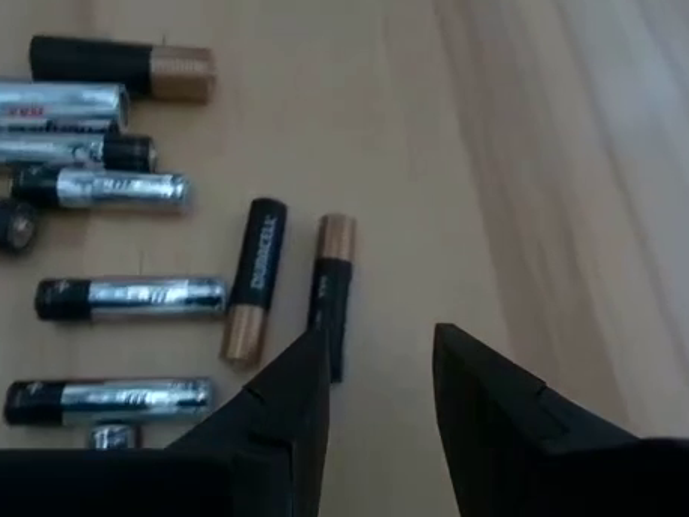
[request] For a viewer looking at a mirror reflection of this photo, which item sits on the right-hand side, the Duracell battery at (x=167, y=72) or the small battery at (x=54, y=187)? Answer in JSON.
[reply] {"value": "the small battery"}
[request] Suppose a haze effect is added that grows stronger toward the top of the picture; which of the Duracell battery at (x=167, y=72) or the small battery at (x=54, y=187) looks hazier? Answer in JSON.
[reply] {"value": "the Duracell battery"}
[request] Turning the camera which way, right or left, would fail to move the Duracell battery at (x=167, y=72) toward the centre of the frame? Answer in JSON.
[reply] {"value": "right"}
[request] If the small battery at (x=54, y=187) must end up exactly halfway across the photo, which way does it travel, left or right? Answer in JSON.
[reply] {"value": "right"}
